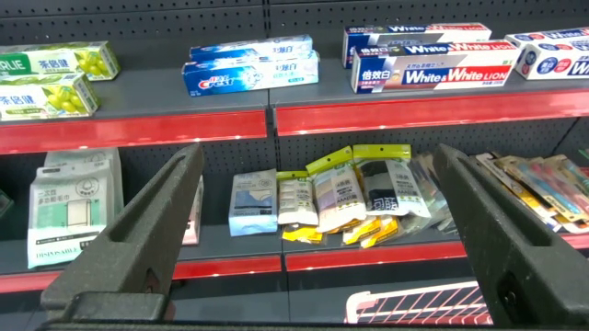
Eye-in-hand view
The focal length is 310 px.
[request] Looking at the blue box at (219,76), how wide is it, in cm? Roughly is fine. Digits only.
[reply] 5
